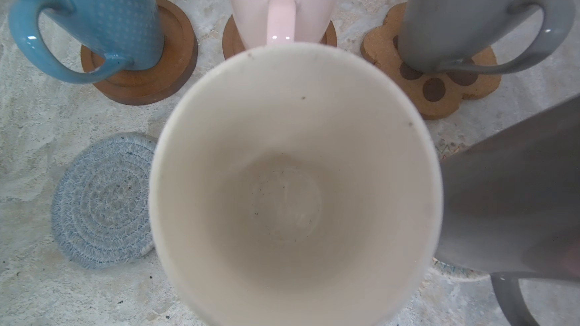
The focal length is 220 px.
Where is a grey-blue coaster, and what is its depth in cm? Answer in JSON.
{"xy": [102, 200], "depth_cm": 19.0}
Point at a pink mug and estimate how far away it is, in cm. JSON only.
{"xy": [254, 0], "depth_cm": 12.9}
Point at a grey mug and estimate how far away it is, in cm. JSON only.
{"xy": [462, 14], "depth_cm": 14.8}
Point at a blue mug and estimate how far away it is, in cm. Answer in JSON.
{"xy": [109, 14], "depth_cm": 15.1}
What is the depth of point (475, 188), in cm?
11.7
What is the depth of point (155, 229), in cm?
6.4
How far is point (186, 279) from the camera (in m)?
0.06
